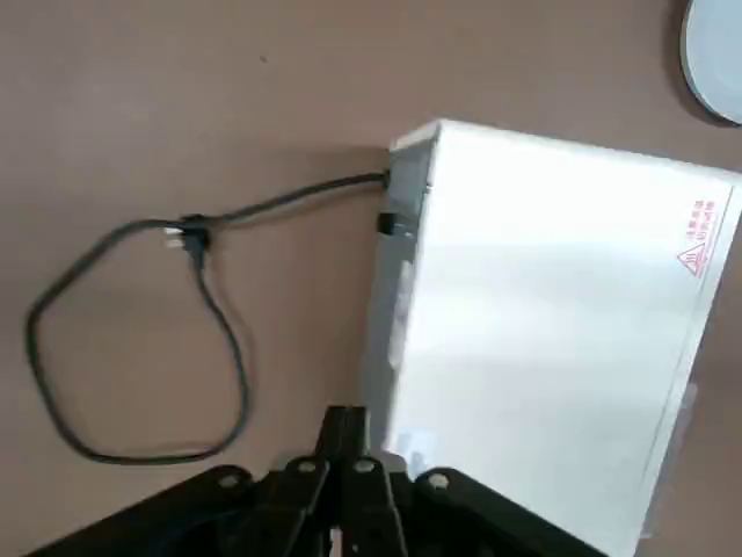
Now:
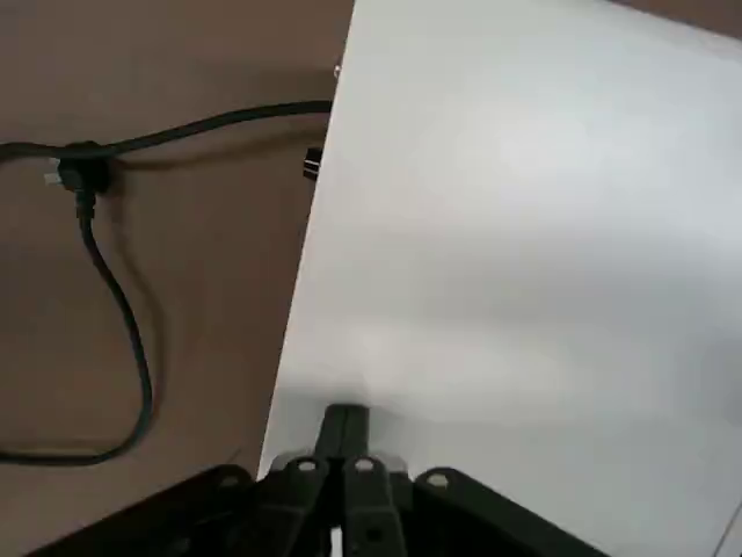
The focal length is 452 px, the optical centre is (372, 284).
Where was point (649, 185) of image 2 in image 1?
[596, 233]
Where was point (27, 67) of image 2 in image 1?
[149, 165]
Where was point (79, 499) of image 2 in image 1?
hidden
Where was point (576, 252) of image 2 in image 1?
[562, 272]
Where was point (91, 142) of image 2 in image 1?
[199, 215]
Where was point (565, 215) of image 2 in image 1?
[554, 253]
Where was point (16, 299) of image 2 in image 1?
[141, 337]
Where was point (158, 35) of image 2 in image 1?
[244, 133]
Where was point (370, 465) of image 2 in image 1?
on the gripper
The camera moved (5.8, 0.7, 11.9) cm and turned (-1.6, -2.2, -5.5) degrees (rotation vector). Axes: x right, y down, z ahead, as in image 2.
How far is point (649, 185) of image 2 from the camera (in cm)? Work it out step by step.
Match in image 1: (596, 233)
Lens distortion: small
With the camera's turn undone = (596, 233) rotated by (1.6, 2.2, 5.5) degrees = (623, 242)
Shift in y = 242 - 185 = 57 px
Pixels from centre = 242 - 284 = -42 px
Depth = (focal length * move down - pixels from centre * move ahead) / shift = (452 * 0.7 - (-42) * 11.9) / 57 = (316.4 - (-499.8)) / 57 = 816.2 / 57 = 14.3 cm
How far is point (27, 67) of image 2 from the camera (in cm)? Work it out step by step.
Match in image 1: (149, 165)
Lens distortion: small
With the camera's turn undone = (149, 165) rotated by (1.6, 2.2, 5.5) degrees = (181, 134)
Shift in x = 181 - 27 = 154 px
Pixels from centre = 181 - 372 = -191 px
Depth = (focal length * move right - pixels from centre * move ahead) / shift = (452 * 5.8 - (-191) * 11.9) / 154 = (2621.6 - (-2272.9)) / 154 = 4894.5 / 154 = 31.8 cm
